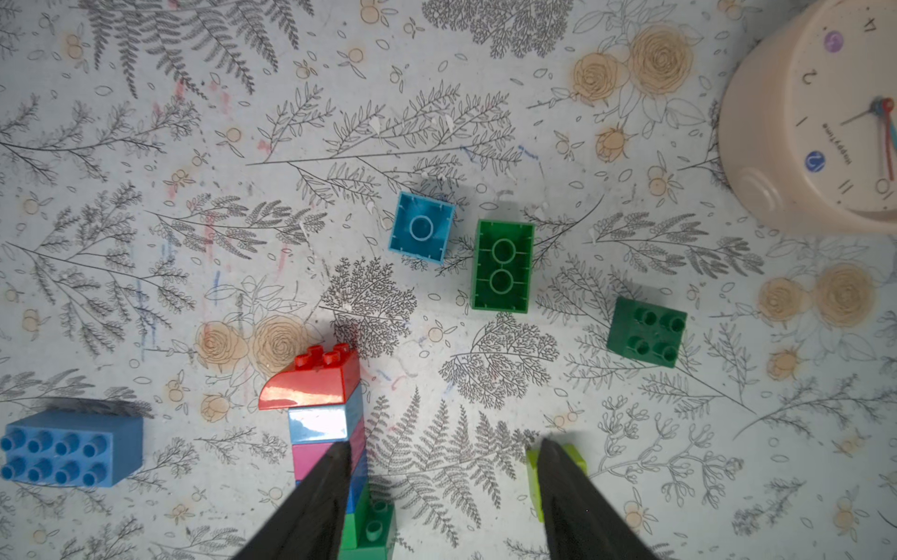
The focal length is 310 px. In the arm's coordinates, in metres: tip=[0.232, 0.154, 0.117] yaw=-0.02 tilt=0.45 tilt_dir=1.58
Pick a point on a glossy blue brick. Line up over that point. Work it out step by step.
Glossy blue brick: pixel (422, 224)
Going straight down, the gripper lands at: (447, 362)
Error right in the image ≈ -0.016 m
Error up in the image ≈ 0.079 m
Image right, in the arm's axes = (cos(yaw), sin(yaw)) = (cos(-0.02), sin(-0.02)) = (1.000, -0.020)
Image up, in the arm's axes = (-sin(yaw), cos(yaw)) = (0.020, 1.000)
Move = error right × image right + error up × image up = -0.016 × (1.000, -0.020) + 0.079 × (0.020, 1.000) = (-0.014, 0.079) m
Goal = tip + move = (0.232, 0.154) + (-0.014, 0.079) = (0.218, 0.233) m
Distance to move = √((-0.014)² + 0.079²) = 0.080 m
Lined up before the move (within 0.02 m)? 0.080 ≥ 0.02, so no
